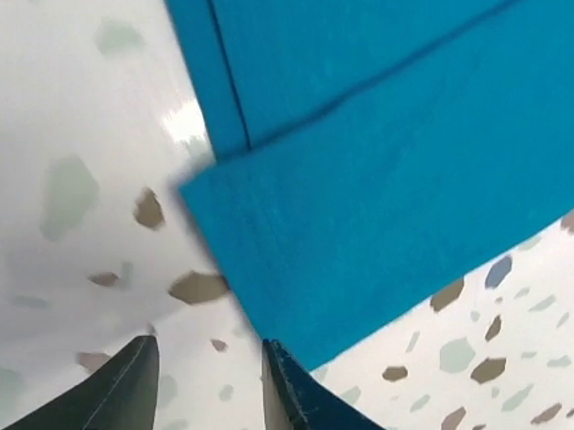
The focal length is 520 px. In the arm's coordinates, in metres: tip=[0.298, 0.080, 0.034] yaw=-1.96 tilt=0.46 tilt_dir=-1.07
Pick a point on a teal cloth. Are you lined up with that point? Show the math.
Teal cloth: at (439, 165)
Where the gripper would land: (185, 296)
Offset right in the picture ≈ 0.094 m
Offset up in the picture ≈ 0.036 m
Picture right, in the arm's axes = (cos(yaw), sin(yaw)) = (cos(-1.96), sin(-1.96)) = (-0.379, -0.925)
Picture up, in the arm's axes = (-sin(yaw), cos(yaw)) = (0.925, -0.379)
Move = offset right * picture right + offset up * picture up = 0.094 * (-0.379, -0.925) + 0.036 * (0.925, -0.379) = (-0.002, -0.101) m
New position = tip + move = (0.298, 0.080) + (-0.002, -0.101) = (0.296, -0.021) m
Length of the move = sqrt((-0.002)^2 + (-0.101)^2) = 0.101 m
Lined up (within 0.02 m)? 0.101 >= 0.02, so no
